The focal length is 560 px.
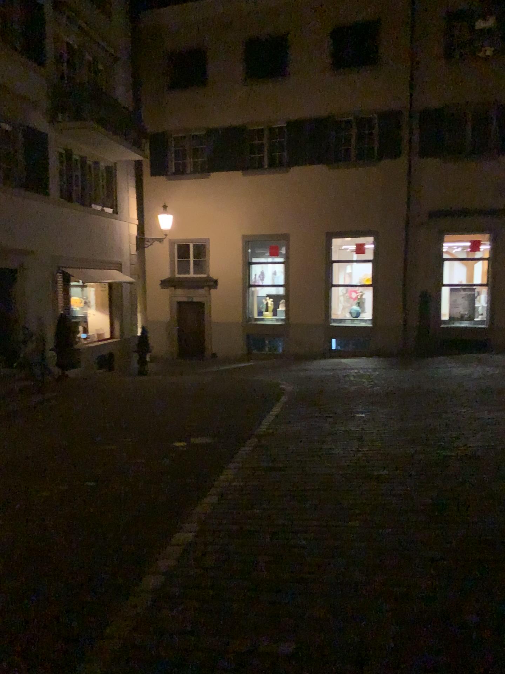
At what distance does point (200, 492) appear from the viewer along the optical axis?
4766 mm

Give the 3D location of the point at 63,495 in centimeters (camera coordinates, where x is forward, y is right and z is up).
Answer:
(459, -155, -136)

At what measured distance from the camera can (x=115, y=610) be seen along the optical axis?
9.43ft

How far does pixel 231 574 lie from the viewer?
10.8 ft

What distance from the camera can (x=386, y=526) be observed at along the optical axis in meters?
3.88

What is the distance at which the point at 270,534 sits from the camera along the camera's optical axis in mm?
3844

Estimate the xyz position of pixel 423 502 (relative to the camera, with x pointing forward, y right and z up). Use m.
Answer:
(4.26, 1.31, -1.32)

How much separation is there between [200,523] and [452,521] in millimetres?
1792

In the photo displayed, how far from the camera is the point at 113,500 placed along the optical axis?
4.54 meters

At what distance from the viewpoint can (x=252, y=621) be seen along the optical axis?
9.11 feet

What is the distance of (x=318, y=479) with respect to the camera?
4.98 m

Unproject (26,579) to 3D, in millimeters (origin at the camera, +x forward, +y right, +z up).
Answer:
(3229, -1300, -1441)

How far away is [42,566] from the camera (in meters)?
3.41

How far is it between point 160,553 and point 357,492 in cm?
177
